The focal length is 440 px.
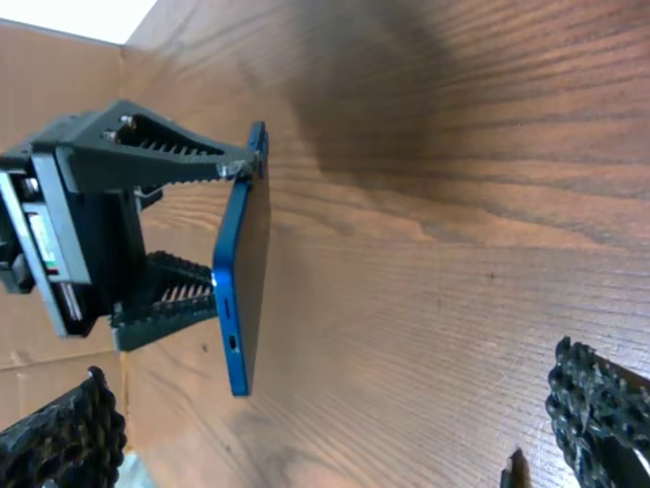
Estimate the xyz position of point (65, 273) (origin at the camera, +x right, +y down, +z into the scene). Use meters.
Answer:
(-0.115, 0.013, 0.192)

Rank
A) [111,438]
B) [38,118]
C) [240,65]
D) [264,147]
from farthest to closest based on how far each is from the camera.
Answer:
[38,118] → [240,65] → [264,147] → [111,438]

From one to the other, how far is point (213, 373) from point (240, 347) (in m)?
0.382

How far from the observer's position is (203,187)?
52.9cm

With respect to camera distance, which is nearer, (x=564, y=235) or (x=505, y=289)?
(x=564, y=235)

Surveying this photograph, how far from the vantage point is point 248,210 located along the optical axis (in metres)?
0.187

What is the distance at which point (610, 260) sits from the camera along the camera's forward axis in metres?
0.183

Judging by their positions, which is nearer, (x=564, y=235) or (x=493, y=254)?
(x=564, y=235)

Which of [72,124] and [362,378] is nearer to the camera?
[72,124]

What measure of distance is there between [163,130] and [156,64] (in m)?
0.543

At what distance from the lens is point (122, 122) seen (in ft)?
0.646

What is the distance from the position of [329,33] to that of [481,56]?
140 mm

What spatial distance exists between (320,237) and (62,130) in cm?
20.1

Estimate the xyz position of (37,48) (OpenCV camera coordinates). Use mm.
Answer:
(-512, -348, 766)

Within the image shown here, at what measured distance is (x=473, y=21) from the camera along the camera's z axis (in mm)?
230

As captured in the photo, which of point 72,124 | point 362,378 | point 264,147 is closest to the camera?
point 72,124

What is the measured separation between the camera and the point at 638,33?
0.562ft

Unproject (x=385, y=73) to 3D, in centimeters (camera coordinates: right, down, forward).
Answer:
(3.9, -11.0, 28.3)

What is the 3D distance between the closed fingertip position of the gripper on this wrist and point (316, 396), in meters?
0.275

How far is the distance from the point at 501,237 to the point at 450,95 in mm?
84

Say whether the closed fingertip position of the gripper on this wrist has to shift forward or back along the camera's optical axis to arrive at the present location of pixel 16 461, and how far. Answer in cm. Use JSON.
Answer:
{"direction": "back", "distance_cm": 2.8}

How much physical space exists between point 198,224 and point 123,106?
0.350m

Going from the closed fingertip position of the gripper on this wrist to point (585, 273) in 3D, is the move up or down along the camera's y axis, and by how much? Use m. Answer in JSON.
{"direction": "up", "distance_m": 0.022}

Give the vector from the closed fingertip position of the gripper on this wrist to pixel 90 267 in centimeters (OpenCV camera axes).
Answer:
(-10.5, -2.4, 10.1)

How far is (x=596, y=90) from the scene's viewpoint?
0.604 feet

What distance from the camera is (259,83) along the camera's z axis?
41.4 centimetres

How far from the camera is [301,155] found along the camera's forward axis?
36.1cm
